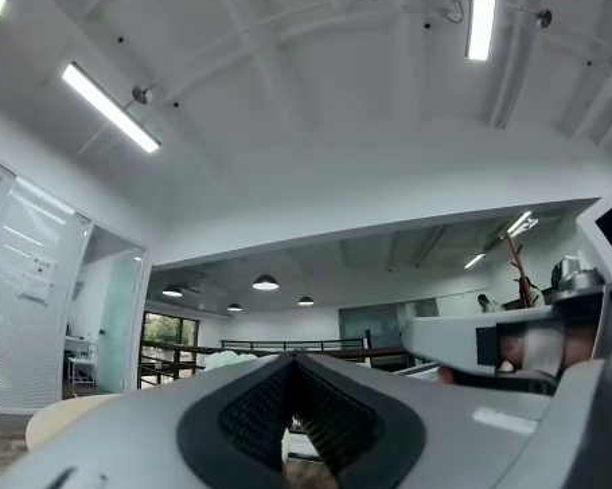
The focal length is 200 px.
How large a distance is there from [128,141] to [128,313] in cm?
253.8

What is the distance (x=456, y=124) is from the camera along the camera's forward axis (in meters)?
2.312

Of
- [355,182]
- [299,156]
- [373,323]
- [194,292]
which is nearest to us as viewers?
[355,182]

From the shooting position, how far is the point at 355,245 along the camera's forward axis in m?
5.755

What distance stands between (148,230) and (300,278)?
18.953 ft

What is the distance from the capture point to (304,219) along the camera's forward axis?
2310 millimetres

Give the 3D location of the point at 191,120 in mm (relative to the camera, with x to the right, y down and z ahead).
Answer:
(-1543, -1753, 2341)

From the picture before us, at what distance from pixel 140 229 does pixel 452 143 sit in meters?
4.627

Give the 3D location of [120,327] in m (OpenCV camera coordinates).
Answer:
(-2.761, 1.209, 2.193)

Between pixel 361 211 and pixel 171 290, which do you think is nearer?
pixel 361 211

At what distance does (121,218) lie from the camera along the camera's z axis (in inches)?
91.88

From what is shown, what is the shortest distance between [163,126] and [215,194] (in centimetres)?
126.0

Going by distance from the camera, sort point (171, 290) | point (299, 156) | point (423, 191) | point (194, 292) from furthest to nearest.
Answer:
point (194, 292) > point (171, 290) > point (299, 156) > point (423, 191)

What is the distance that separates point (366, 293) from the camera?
702.4 centimetres

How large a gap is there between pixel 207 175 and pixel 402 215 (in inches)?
117.12

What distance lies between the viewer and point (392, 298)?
22.139 feet

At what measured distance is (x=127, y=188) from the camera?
244.4cm

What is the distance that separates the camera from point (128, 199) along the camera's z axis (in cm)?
245.9

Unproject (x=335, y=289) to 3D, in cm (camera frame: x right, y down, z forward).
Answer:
(110.1, 165.5, 734.0)

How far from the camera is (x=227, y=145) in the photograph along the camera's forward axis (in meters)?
2.825

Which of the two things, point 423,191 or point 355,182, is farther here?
point 355,182

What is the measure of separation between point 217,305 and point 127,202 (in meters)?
4.980

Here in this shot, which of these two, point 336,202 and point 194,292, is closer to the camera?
point 336,202
